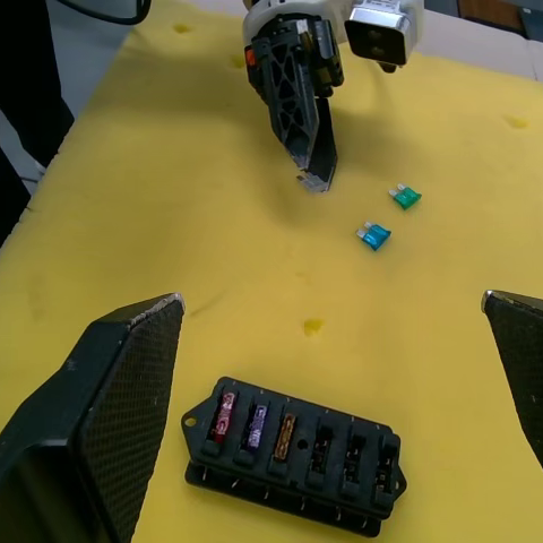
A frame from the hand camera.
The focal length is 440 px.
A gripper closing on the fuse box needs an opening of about 47 millimeters.
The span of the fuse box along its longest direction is 109 millimeters.
